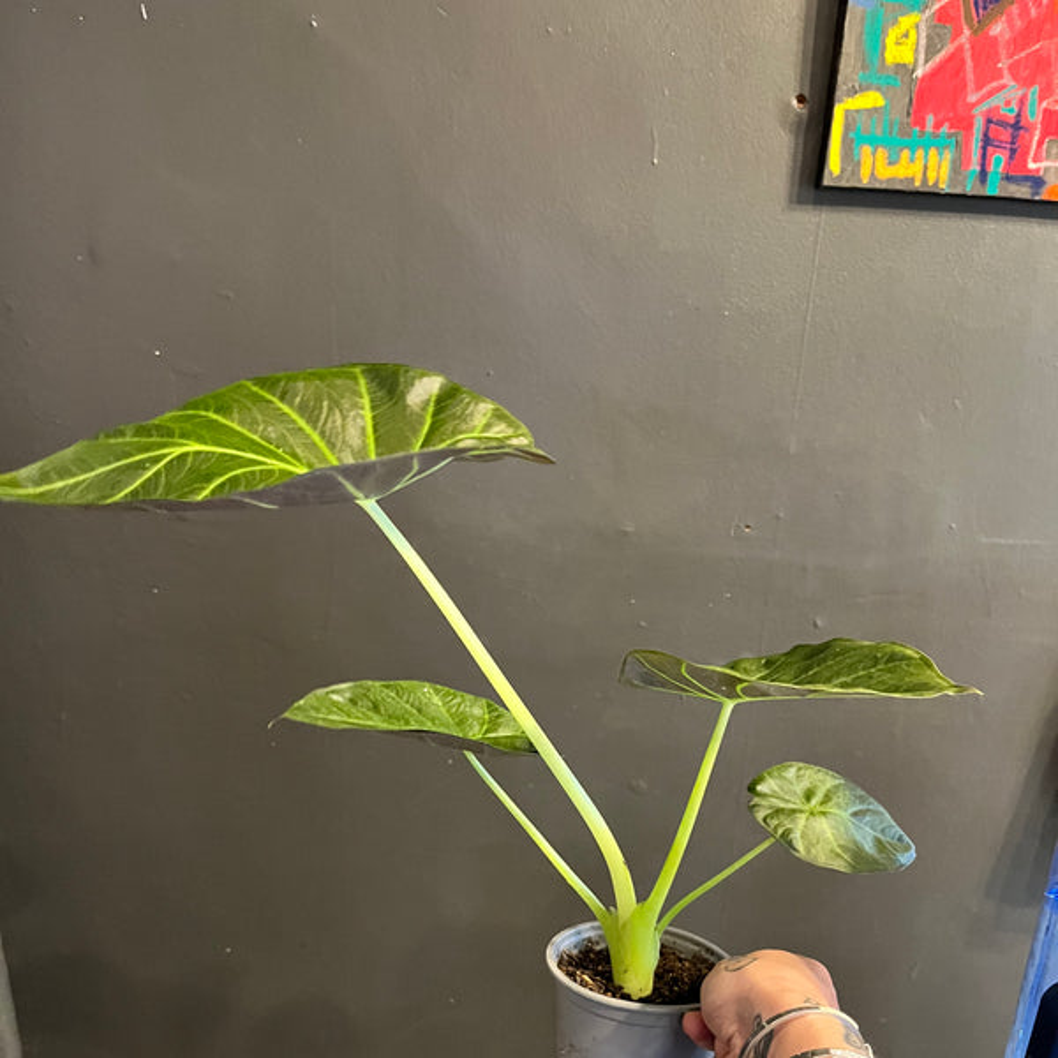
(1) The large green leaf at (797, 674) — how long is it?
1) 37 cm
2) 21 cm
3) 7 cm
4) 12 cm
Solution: 2
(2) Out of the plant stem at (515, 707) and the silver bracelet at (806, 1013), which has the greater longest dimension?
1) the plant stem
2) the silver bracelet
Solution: 1
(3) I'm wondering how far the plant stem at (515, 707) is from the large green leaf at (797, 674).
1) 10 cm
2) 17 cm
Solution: 2
